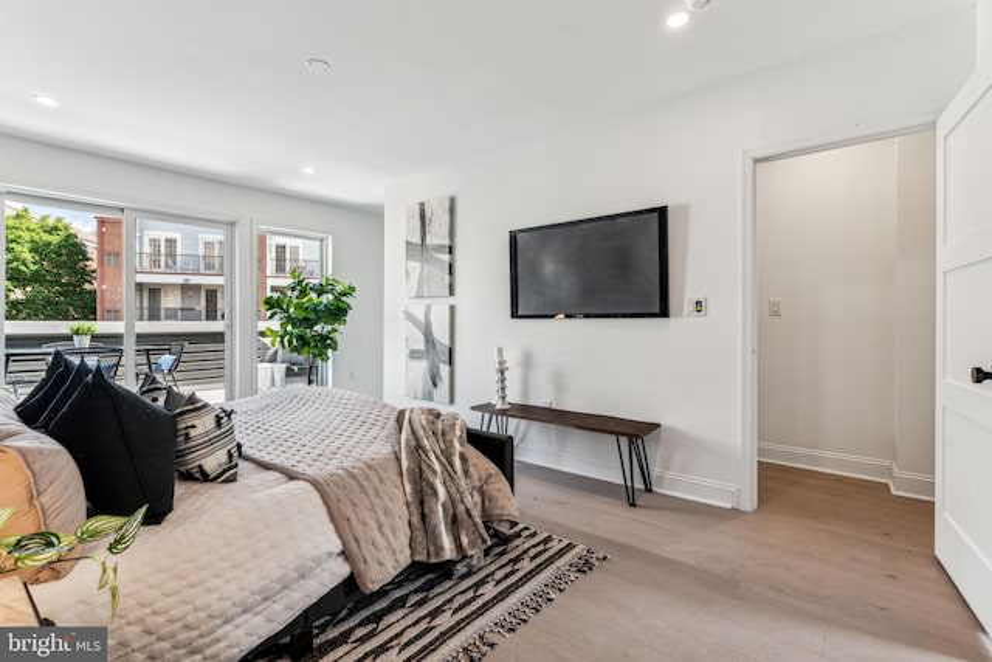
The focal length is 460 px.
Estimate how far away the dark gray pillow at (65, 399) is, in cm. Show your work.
Opposite edges: (88, 363), (40, 431)
Actual span ≈ 30.5 cm
Span in the image = √((88 − 40)² + (431 − 363)²) = 83 px
Distance from the camera = focal length × actual span ÷ span in the image = 460 × 30.5 ÷ 83 = 169.0 cm
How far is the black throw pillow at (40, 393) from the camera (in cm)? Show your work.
Opposite edges: (67, 357), (21, 422)
Actual span ≈ 30.5 cm
Span in the image = √((67 − 21)² + (422 − 357)²) = 80 px
Distance from the camera = focal length × actual span ÷ span in the image = 460 × 30.5 ÷ 80 = 175.4 cm
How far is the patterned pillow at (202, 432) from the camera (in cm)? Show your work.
Opposite edges: (195, 395), (195, 480)
Actual span ≈ 30.1 cm
Span in the image = 480 − 395 = 85 px
Distance from the camera = focal length × actual span ÷ span in the image = 460 × 30.1 ÷ 85 = 162.9 cm
